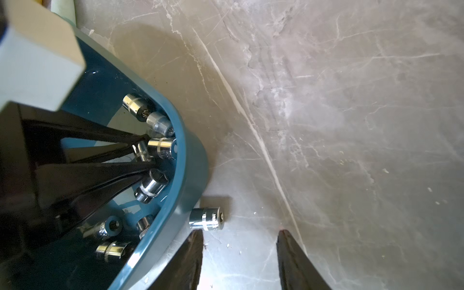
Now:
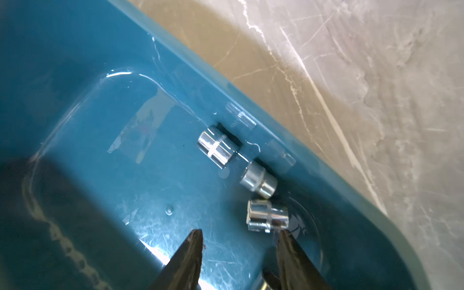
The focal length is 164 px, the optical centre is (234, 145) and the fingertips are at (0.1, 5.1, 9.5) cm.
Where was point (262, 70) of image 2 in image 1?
[179, 57]
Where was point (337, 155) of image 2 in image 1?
[228, 106]
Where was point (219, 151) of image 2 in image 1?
[133, 106]
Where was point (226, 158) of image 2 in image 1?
[137, 108]
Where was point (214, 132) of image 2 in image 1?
[133, 96]
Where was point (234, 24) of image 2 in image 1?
[163, 32]
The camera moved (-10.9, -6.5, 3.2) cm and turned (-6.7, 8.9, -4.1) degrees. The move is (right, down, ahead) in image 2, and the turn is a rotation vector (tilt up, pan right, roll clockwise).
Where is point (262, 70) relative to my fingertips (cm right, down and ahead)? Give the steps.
Same point in image 1: (179, 57)
Lens distortion: small
Without the rotation = (179, 57) rotated by (6.7, -8.9, 4.1) degrees = (151, 18)
Shift in x = 151 - 262 = -111 px
Pixels from centre = 151 - 234 = -83 px
Depth = (focal length * move right - pixels from centre * move ahead) / shift = (164 * (-10.9) - (-83) * 3.2) / (-111) = (-1787.6 - (-265.6)) / (-111) = -1522 / (-111) = 13.7 cm
Right of the camera ≈ 2.3 cm
Down from the camera ≈ -5.9 cm
From the fingertips = (right, down, depth) - fingertips = (2.3, -5.9, 13.7) - (0.1, 5.1, 9.5) = (2.2, -11.0, 4.2) cm
Between the fingers? no
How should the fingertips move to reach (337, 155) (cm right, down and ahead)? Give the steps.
Same point in image 1: (228, 106)
Lens distortion: small
Without the rotation = (228, 106) rotated by (6.7, -8.9, 4.1) degrees = (205, 83)
Shift in x = 205 - 337 = -132 px
Pixels from centre = 205 - 234 = -29 px
Depth = (focal length * move right - pixels from centre * move ahead) / shift = (164 * (-10.9) - (-29) * 3.2) / (-132) = (-1787.6 - (-92.8)) / (-132) = -1694.8 / (-132) = 12.8 cm
Right of the camera = (x - centre x) * depth / focal length = (337 - 234) * 12.8 / 164 = 8.0 cm
Down from the camera = (y - centre y) * depth / focal length = (155 - 145) * 12.8 / 164 = 0.8 cm
From the fingertips = (right, down, depth) - fingertips = (8.0, 0.8, 12.8) - (0.1, 5.1, 9.5) = (7.9, -4.3, 3.3) cm
Between the fingers? no
